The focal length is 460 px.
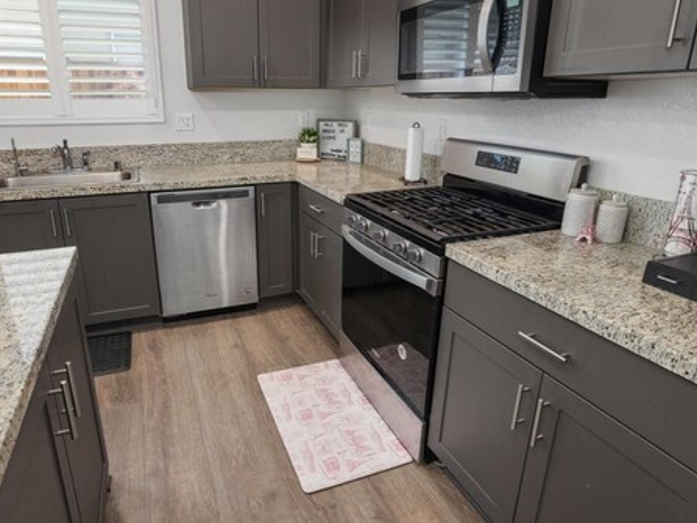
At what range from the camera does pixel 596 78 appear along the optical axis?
157 centimetres

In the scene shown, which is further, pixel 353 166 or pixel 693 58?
pixel 353 166

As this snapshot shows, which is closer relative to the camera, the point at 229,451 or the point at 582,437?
the point at 582,437

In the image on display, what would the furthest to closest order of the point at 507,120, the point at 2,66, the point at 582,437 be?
the point at 2,66 → the point at 507,120 → the point at 582,437

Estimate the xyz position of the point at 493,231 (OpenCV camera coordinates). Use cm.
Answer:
(49, -10, 162)

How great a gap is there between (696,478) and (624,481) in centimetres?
17

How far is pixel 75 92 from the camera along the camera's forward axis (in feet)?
8.77

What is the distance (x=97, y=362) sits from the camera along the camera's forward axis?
2412 millimetres

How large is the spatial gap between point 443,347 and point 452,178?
98 centimetres

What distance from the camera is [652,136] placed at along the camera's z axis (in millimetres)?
1545

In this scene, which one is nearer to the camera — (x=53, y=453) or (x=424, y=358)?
(x=53, y=453)

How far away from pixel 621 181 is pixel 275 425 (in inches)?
64.4

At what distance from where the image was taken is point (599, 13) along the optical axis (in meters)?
1.30

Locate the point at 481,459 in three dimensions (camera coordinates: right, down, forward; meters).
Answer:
(0.42, 0.63, 1.56)

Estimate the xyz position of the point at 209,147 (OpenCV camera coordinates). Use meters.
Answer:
(-0.95, -0.78, 3.07)

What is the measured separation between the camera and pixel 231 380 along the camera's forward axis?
7.63ft

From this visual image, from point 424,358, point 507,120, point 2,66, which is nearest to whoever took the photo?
point 424,358

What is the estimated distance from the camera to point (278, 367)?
2.45m

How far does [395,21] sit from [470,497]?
79.4 inches

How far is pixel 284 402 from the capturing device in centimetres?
218

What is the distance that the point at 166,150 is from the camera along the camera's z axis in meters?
2.97

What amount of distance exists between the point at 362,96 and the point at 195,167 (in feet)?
4.10

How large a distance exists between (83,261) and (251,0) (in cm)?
180
